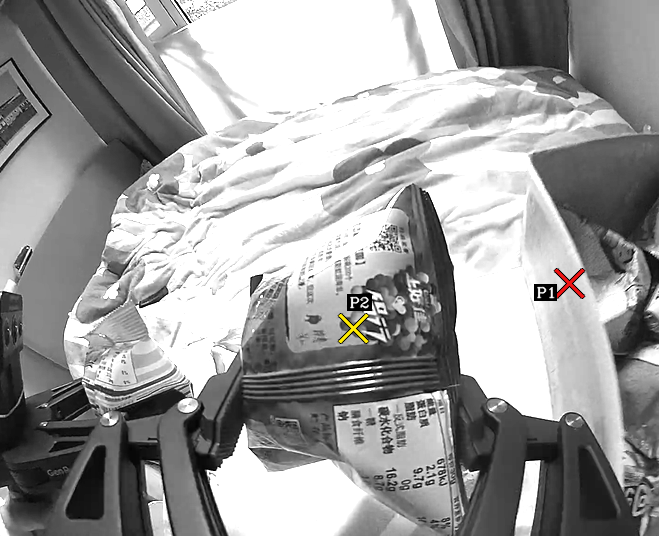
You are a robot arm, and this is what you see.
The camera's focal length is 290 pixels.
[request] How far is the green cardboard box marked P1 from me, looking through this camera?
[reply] Approximately 0.111 m.
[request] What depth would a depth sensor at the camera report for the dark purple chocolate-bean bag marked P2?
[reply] 0.084 m or so.
